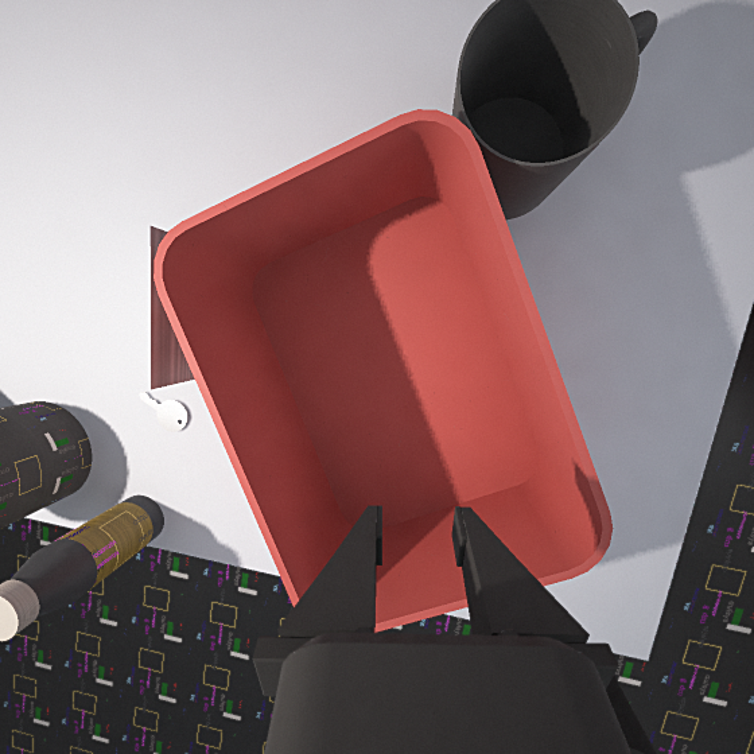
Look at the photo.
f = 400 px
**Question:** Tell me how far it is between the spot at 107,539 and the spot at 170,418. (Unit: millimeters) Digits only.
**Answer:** 97

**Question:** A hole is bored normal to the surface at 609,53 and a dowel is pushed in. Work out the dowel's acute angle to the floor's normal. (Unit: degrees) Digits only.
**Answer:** 90

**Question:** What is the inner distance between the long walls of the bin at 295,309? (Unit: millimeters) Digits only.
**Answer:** 163

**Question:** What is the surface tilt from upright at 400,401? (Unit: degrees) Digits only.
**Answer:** 90

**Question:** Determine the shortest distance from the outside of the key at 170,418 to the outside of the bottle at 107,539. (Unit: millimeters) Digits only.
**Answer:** 66

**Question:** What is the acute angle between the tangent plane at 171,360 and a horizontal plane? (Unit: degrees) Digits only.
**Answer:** 90

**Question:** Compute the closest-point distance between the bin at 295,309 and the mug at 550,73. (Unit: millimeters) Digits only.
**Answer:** 4

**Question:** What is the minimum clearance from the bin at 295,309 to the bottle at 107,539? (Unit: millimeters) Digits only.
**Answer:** 148

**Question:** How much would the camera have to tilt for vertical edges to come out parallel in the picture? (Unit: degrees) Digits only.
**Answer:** 80

